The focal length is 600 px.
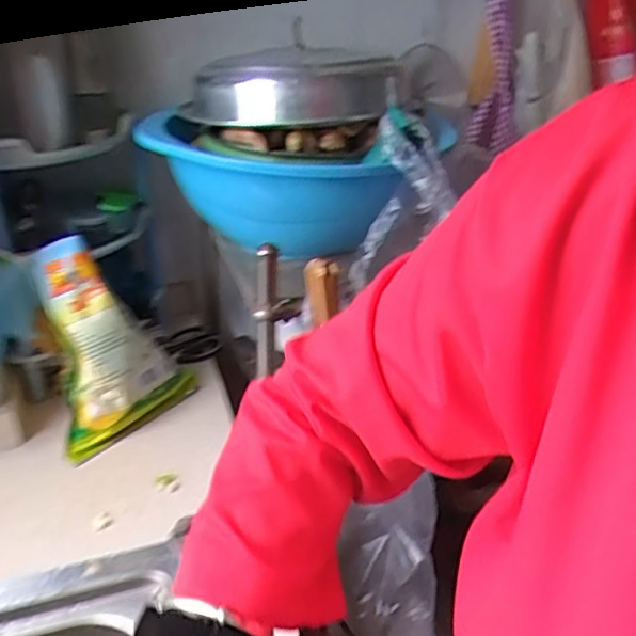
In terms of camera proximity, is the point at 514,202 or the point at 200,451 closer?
the point at 514,202

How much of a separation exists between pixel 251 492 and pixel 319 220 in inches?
14.82

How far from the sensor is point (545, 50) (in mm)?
956

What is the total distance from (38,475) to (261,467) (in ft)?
1.506

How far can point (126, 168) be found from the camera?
33.45 inches

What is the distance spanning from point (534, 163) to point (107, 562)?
0.532 m

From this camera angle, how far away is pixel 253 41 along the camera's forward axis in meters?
0.733

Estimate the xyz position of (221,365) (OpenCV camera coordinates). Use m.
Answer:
(-0.138, 0.068, 0.852)

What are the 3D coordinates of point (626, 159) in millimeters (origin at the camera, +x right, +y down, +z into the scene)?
(106, -54, 204)

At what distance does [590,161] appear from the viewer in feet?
0.699

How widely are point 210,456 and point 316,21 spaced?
55.3cm

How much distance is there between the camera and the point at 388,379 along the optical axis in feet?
0.999

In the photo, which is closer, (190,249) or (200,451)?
(200,451)

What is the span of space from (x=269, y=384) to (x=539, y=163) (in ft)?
0.627

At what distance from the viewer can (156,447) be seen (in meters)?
0.714

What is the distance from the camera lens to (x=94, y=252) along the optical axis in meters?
0.776

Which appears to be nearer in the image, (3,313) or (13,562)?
(13,562)

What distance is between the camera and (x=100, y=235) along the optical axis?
0.772m

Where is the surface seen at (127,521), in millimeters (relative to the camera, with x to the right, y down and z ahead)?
(-199, 213, 623)

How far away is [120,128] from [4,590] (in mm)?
570

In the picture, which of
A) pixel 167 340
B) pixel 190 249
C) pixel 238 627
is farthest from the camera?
pixel 190 249

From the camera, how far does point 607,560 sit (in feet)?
0.649

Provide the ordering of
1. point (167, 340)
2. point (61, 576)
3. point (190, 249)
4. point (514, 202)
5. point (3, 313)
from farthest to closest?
point (190, 249), point (167, 340), point (3, 313), point (61, 576), point (514, 202)
